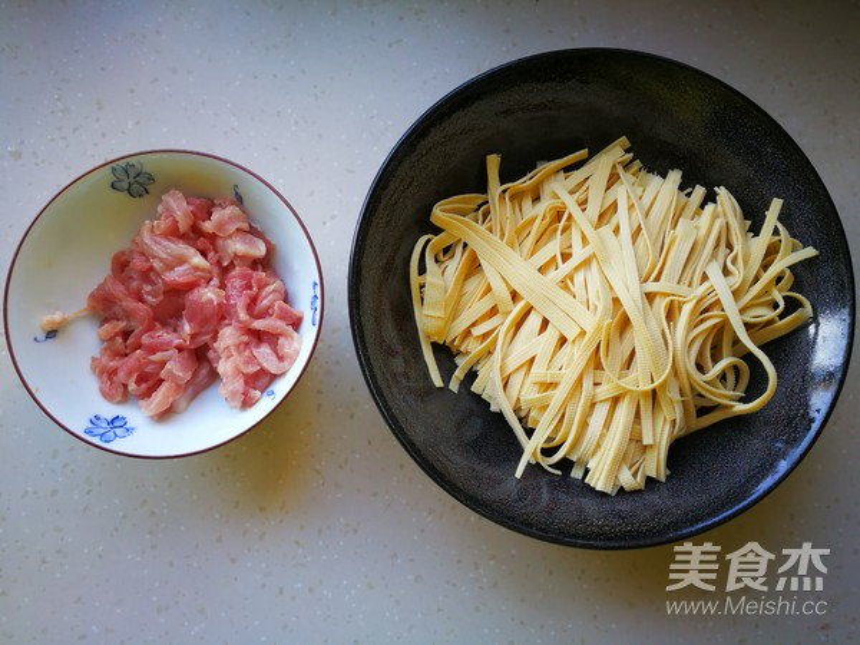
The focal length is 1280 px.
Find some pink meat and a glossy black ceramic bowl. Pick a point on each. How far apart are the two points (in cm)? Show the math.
Pink meat: pixel (194, 311), depth: about 49.8 cm
Glossy black ceramic bowl: pixel (662, 144), depth: about 52.0 cm
Offset in the image plane: about 19.8 cm
Depth offset = 52.0 - 49.8 = 2.2 cm
Distance = sqrt(offset in the image plane^2 + depth offset^2) = sqrt(19.8^2 + 2.2^2) = 19.9 cm
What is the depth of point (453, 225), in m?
0.509
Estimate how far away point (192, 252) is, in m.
0.501
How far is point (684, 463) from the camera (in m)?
0.506
